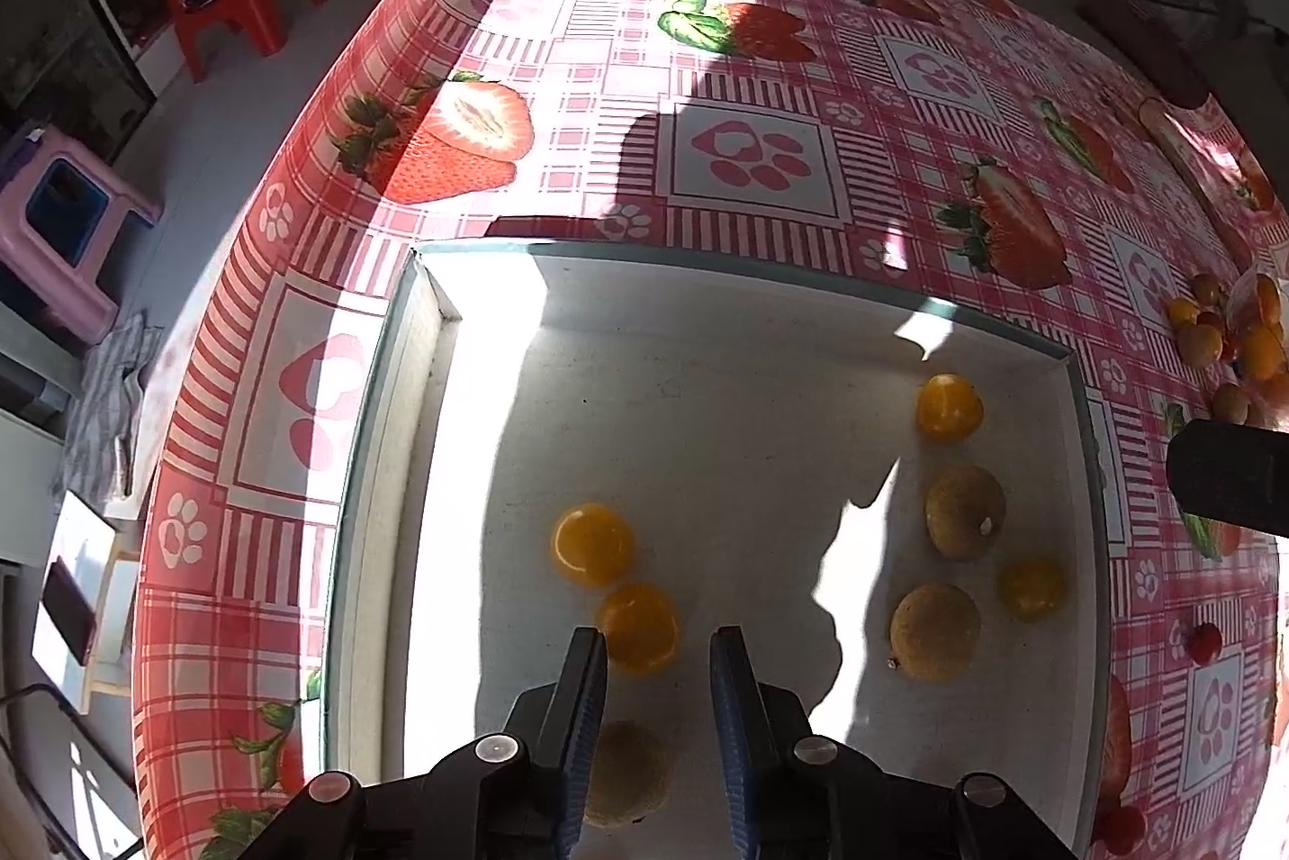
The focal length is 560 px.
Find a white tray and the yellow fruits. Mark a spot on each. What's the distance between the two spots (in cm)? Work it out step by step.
White tray: pixel (383, 445), depth ≈ 12.7 cm
Yellow fruits: pixel (594, 544), depth ≈ 13.2 cm
Gap across the image ≈ 5.9 cm
Depth gap = 13.2 - 12.7 = 0.5 cm
Distance = √(gap across the image² + depth gap²) = √(5.9² + 0.5²) = 5.9 cm
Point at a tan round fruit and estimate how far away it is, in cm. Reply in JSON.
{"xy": [631, 774], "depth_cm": 11.5}
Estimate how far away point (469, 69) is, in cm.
18.4
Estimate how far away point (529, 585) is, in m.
0.144
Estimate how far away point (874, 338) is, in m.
0.157
